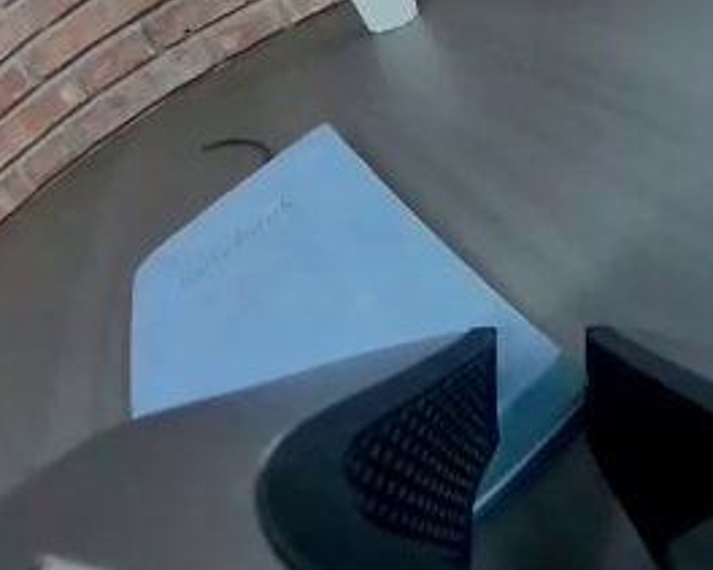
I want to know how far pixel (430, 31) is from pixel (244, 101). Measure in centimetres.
20.2 cm
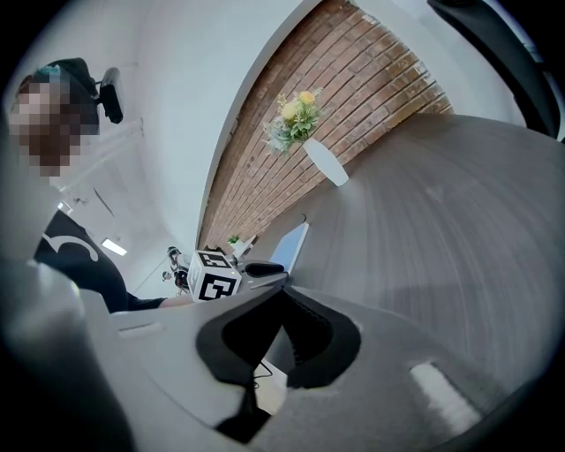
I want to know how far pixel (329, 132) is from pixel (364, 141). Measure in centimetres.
17.4 cm
